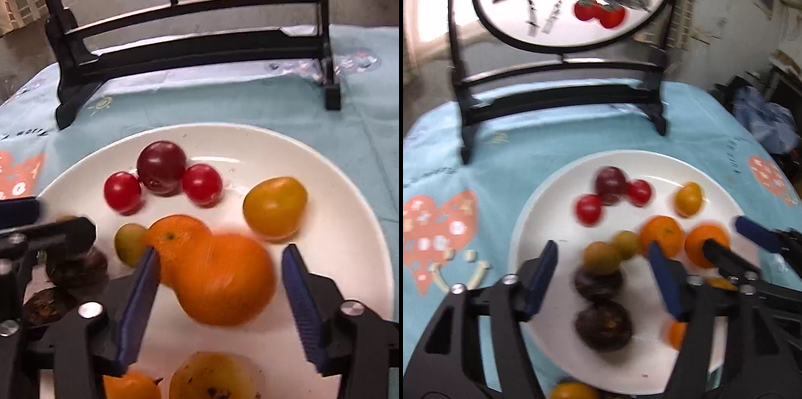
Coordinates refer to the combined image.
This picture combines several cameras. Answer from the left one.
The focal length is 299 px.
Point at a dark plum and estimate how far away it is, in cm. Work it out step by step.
Position in the image: (162, 167)
Endpoints: (154, 194), (167, 140)
Size in pixels = sqrt((167 - 154)^2 + (194 - 140)^2) = 56 px
True size: about 4.1 cm
Depth = focal length * true size / size in pixels = 299 * 4.1 / 56 = 21.9 cm
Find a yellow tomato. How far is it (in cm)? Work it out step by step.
Position in the image: (274, 207)
Endpoints: (244, 198), (303, 217)
Size in pixels = sqrt((303 - 244)^2 + (217 - 198)^2) = 62 px
True size: about 3.8 cm
Depth = focal length * true size / size in pixels = 299 * 3.8 / 62 = 18.3 cm
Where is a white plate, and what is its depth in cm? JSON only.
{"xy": [352, 199], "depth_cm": 16.8}
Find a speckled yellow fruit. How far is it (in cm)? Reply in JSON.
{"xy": [211, 387], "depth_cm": 10.0}
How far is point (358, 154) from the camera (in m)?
0.231
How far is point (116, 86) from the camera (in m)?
0.408
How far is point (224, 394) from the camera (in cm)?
9.8
